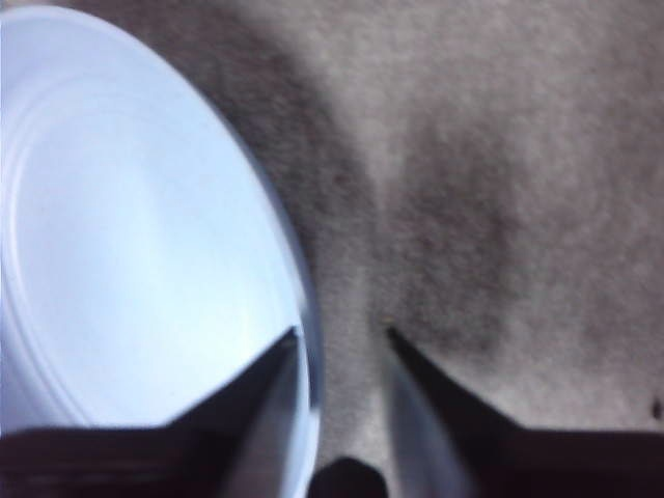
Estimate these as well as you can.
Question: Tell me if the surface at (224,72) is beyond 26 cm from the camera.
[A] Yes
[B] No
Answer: [B]

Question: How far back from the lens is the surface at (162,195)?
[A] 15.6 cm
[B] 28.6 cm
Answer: [A]

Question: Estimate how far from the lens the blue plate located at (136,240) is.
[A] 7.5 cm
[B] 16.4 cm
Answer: [B]

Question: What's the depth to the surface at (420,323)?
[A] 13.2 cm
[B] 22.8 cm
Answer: [A]

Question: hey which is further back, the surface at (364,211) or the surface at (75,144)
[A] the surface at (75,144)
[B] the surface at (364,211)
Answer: [A]

